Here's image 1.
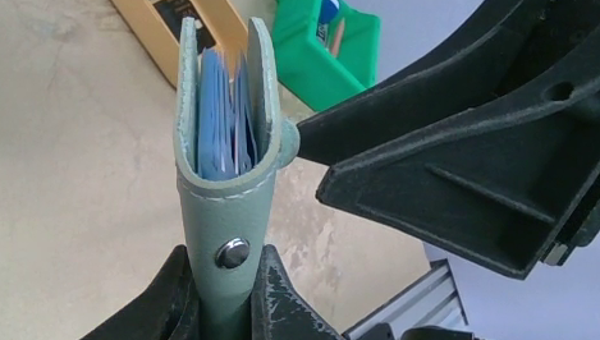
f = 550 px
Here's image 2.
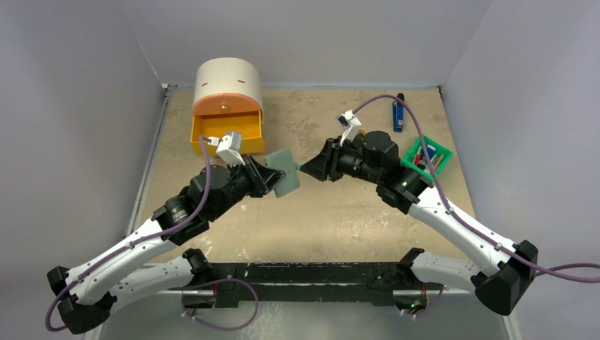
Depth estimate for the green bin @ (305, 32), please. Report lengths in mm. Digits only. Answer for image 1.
591

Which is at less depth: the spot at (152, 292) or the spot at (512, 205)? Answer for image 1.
spot at (152, 292)

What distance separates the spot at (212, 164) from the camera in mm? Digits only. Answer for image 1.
98

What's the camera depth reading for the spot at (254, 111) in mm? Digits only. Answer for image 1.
113

